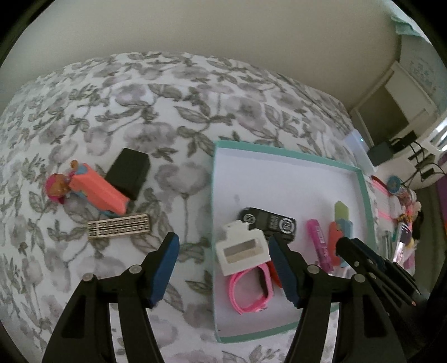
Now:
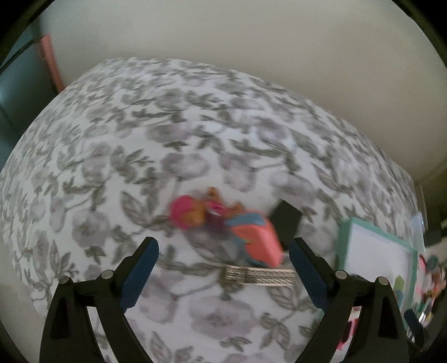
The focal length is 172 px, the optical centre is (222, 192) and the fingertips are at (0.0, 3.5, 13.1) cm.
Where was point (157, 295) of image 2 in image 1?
[57, 266]
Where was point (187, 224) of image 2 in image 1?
[54, 196]
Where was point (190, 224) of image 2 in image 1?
[56, 195]
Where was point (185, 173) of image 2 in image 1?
[62, 158]
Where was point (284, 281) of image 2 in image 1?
[139, 227]
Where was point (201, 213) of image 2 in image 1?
[61, 183]
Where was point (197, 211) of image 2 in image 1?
[57, 182]
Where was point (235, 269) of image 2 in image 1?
[91, 224]
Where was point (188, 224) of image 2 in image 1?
[55, 196]
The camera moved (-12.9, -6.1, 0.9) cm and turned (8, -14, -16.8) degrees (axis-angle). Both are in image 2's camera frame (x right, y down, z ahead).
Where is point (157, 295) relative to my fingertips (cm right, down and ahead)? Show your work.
Same point in image 1: (57, 266)
Lens distortion: too large to triangulate
Depth by eye ≈ 16.0 cm
Right of the camera ≈ -7.4 cm
Down from the camera ≈ 11.8 cm
From the fingertips = (right, down, depth) - fingertips = (-7.4, 11.8, 16.0) - (0.0, 3.5, 13.1) = (-7.4, 8.3, 2.9) cm
Is that point where the fingertips would close? no
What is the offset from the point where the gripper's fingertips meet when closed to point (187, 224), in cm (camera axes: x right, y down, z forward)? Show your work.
Same point in image 1: (54, 196)
Lens distortion: too large to triangulate
Depth by eye ≈ 17.1 cm
Right of the camera ≈ -3.6 cm
Down from the camera ≈ 3.3 cm
From the fingertips = (right, down, depth) - fingertips = (-3.6, 3.3, 17.1) - (0.0, 3.5, 13.1) = (-3.6, -0.2, 4.0) cm
Is that point where the fingertips would close? no
